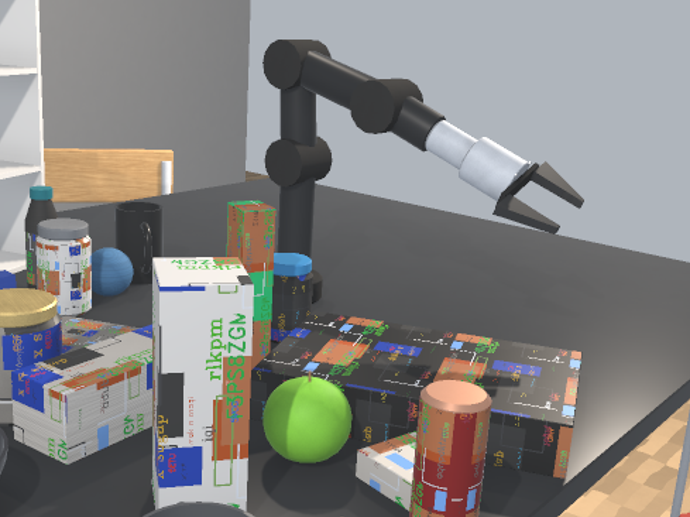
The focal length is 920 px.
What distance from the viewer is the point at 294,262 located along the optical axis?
111.2 cm

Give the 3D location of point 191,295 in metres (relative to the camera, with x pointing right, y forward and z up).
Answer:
(-0.113, 0.669, -0.027)

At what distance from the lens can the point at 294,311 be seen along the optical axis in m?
1.11

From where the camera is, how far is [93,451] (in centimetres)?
83.1

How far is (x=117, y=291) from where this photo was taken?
1.25 metres

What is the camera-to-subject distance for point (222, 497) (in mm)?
721

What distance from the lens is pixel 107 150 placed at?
256.2 centimetres

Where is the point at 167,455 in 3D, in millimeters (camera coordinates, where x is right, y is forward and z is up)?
(-136, 698, -151)

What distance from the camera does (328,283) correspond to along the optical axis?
1.39 m

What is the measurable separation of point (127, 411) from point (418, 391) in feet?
0.91

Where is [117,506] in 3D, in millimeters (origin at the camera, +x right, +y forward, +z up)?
(-187, 748, -204)

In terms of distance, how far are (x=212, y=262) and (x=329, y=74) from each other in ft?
1.64

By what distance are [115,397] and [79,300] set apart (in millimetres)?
360

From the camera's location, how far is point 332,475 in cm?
82.0

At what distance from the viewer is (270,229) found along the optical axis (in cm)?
99.4

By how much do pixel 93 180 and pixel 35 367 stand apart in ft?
5.94

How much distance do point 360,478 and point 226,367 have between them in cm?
19.7
